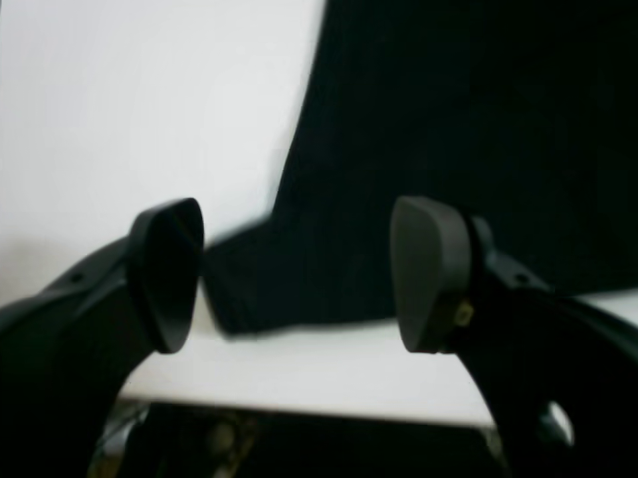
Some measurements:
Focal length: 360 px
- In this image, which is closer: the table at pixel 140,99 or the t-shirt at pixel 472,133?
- the t-shirt
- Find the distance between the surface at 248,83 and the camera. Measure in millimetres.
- 216mm
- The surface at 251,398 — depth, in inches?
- 8.0in
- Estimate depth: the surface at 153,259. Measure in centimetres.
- 8.3cm
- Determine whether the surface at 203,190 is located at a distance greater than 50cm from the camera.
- no
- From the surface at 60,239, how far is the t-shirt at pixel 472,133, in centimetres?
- 25.5cm
